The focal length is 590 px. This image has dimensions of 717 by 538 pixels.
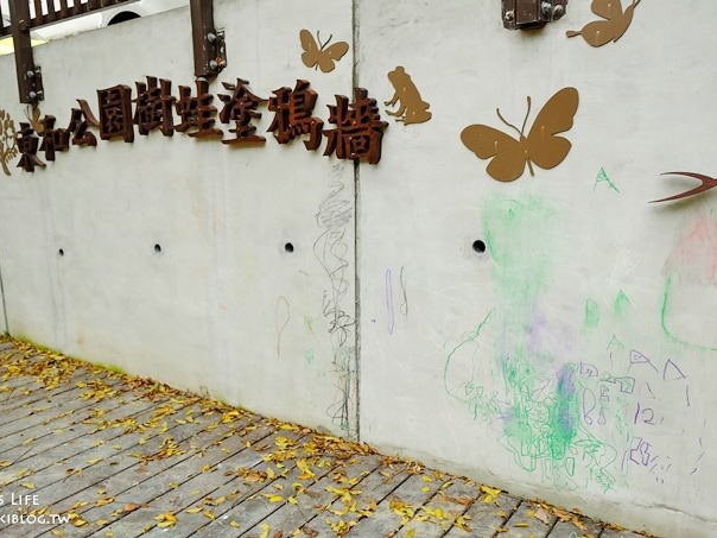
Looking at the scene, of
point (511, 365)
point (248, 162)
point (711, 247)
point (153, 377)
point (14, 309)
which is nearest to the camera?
point (711, 247)

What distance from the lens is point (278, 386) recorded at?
391 cm

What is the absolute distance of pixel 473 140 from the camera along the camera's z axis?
2.90 meters

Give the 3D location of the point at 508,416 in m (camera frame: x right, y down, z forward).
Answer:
(0.76, 0.74, 3.02)

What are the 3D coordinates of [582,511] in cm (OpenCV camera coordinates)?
(108, 117, 291)

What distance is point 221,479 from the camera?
3.27 m

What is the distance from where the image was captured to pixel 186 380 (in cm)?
445

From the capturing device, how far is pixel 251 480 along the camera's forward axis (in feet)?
10.7

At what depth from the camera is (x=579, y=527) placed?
2819 mm

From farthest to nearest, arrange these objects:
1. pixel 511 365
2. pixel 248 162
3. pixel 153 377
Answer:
pixel 153 377
pixel 248 162
pixel 511 365

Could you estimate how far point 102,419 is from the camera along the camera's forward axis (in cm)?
407

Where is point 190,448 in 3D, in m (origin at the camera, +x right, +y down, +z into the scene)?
(-1.04, 1.10, 3.64)

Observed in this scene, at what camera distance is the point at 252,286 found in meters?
3.90

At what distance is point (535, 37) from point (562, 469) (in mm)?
2043

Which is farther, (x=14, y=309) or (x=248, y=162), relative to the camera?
(x=14, y=309)

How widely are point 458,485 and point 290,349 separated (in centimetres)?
131

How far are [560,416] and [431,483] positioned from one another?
795 mm

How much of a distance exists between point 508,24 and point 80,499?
318cm

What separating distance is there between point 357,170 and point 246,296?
3.99 ft

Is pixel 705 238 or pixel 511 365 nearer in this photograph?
pixel 705 238

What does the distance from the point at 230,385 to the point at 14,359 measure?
246 centimetres

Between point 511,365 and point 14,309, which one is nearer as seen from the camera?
point 511,365

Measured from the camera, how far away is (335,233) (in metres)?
3.46
